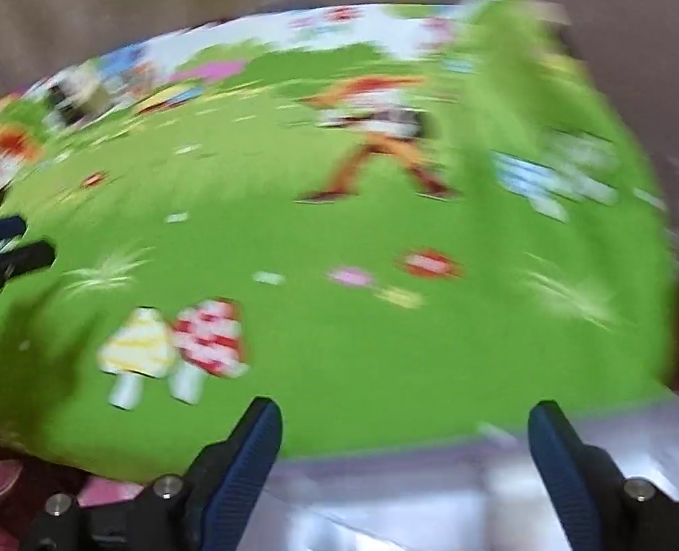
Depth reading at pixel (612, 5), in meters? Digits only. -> 0.422
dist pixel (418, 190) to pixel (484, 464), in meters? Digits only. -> 0.209
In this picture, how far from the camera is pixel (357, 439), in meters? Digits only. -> 0.196
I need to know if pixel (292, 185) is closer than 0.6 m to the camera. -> yes
